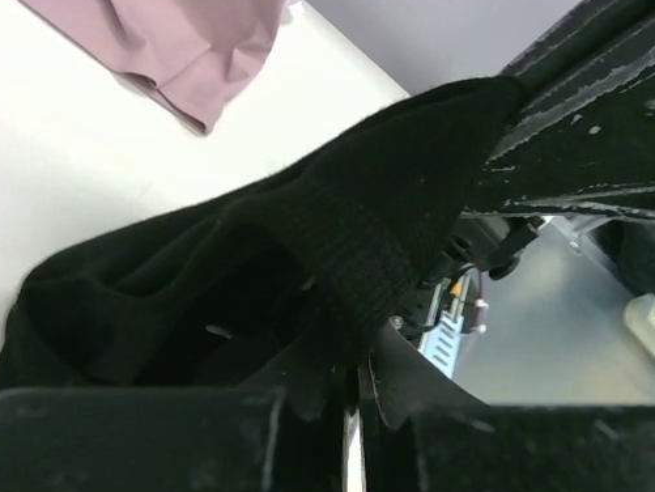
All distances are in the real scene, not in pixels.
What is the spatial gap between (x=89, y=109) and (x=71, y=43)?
6.8 cm

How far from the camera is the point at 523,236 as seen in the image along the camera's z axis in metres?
0.41

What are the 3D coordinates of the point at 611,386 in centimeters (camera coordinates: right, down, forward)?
(37.0, 18.3, 64.7)

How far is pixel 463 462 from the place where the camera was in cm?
3.1

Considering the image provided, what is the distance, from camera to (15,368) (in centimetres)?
29.5

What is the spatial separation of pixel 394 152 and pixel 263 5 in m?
0.45

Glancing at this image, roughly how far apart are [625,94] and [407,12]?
0.66 meters

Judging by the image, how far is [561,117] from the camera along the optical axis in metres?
0.08

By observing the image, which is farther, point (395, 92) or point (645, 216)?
point (395, 92)

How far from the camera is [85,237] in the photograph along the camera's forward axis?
371 mm

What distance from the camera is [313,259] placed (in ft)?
0.31

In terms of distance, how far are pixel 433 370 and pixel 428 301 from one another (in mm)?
435

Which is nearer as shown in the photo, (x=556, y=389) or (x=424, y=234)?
(x=424, y=234)

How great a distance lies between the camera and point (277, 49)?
1.921 ft

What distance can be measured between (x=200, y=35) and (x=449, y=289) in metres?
0.37

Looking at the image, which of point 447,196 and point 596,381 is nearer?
point 447,196

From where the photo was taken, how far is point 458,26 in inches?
25.86

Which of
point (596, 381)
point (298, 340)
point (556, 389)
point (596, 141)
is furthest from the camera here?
point (596, 381)

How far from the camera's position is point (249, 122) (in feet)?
1.67

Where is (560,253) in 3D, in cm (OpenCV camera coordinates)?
(33.8, 1.0, 72.4)

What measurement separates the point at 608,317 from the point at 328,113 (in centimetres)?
49.8

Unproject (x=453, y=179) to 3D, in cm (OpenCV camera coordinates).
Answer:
(2.3, -1.2, 9.3)

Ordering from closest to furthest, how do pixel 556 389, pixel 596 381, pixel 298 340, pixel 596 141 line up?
pixel 596 141 < pixel 298 340 < pixel 556 389 < pixel 596 381
